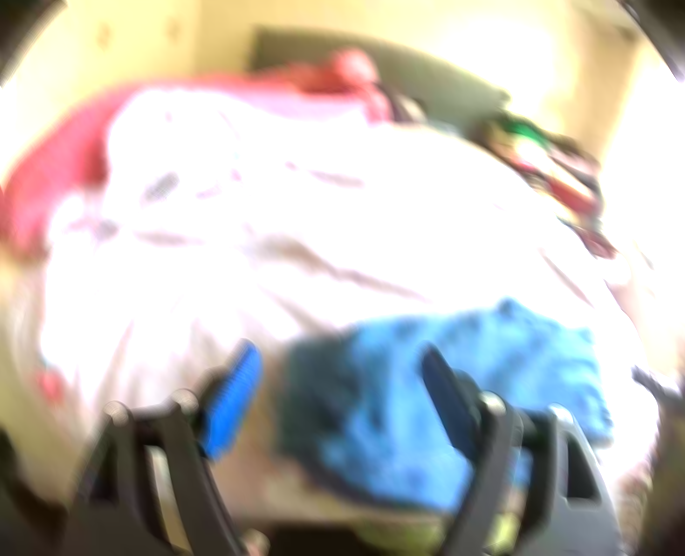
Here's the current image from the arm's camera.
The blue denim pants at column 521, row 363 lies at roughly 236mm from the camera.
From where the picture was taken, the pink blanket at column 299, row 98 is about 641mm away.
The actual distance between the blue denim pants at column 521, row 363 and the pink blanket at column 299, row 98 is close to 826mm.
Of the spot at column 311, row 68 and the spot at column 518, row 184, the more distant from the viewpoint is the spot at column 311, row 68.
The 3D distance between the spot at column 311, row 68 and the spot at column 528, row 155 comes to 1669mm.
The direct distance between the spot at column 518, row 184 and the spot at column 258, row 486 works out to 1468mm.
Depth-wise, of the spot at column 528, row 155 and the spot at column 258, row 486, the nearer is the spot at column 258, row 486.
